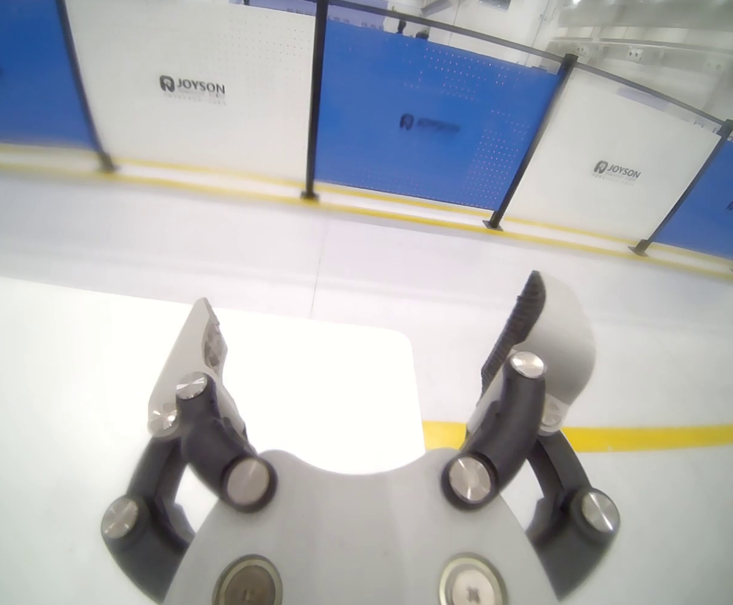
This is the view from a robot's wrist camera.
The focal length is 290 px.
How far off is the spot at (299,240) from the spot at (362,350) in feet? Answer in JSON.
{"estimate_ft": 4.4}
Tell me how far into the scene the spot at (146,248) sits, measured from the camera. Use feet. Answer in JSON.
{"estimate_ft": 4.7}
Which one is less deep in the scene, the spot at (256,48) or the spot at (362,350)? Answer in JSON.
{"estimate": "spot at (362,350)"}
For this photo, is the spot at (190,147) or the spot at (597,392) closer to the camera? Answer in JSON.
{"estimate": "spot at (597,392)"}
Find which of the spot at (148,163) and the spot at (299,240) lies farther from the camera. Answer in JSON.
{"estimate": "spot at (148,163)"}
